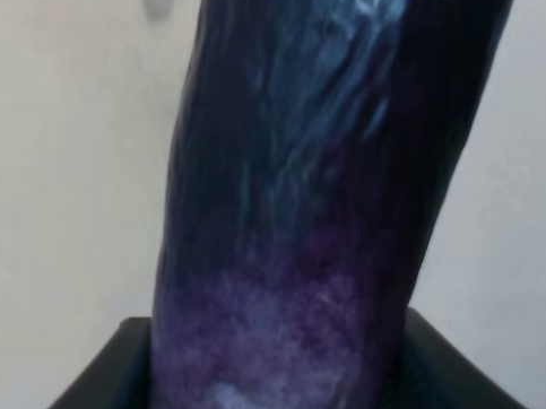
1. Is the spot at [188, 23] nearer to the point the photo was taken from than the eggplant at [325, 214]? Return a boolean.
false
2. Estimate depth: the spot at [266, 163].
7.9 centimeters
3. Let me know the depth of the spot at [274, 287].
8.3 centimeters
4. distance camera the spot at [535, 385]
28.8 centimeters
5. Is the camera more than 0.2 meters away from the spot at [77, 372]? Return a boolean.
true
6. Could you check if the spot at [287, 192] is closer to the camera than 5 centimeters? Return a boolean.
false
